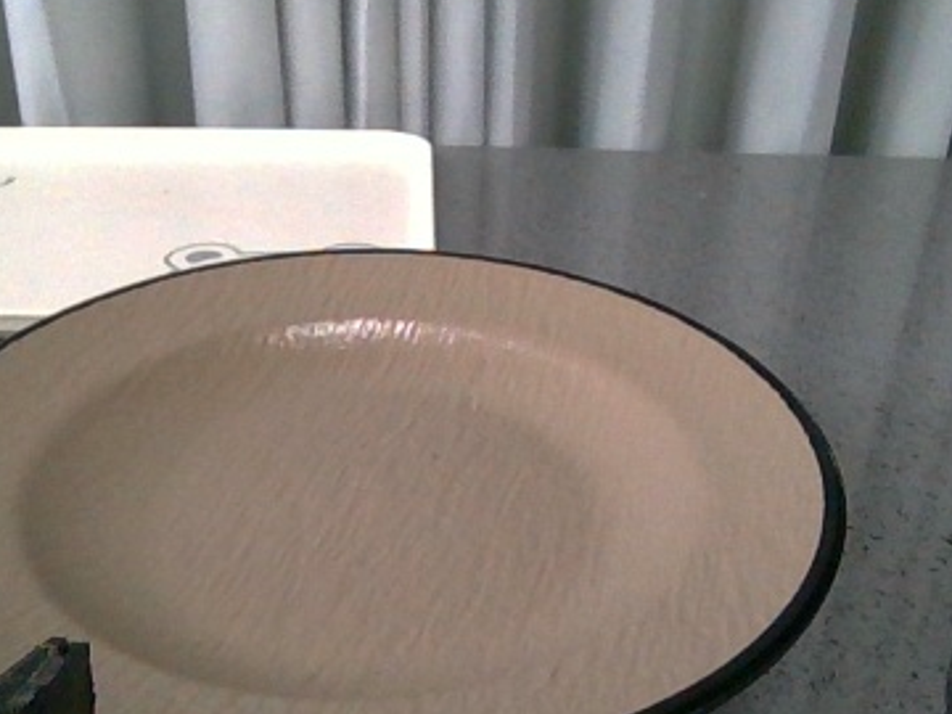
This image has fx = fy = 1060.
(1) I need to line up with the plate at pixel (384, 522). How far sideways?
Solution: 1.5 cm left.
(2) Report the distance the plate at pixel (384, 522) lies ahead of the fingertips along the gripper's heading.
Solution: 15.4 cm.
